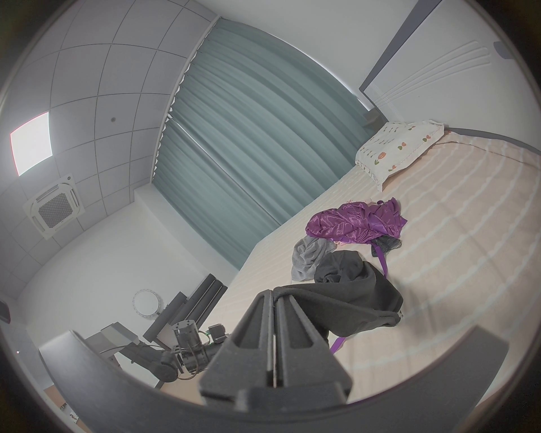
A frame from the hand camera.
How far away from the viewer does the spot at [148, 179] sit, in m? 2.561
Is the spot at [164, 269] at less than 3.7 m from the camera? yes
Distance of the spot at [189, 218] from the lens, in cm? 277.1
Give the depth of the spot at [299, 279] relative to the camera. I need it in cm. 57.7
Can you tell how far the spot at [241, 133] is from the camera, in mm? 1608
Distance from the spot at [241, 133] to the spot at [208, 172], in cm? 81.1
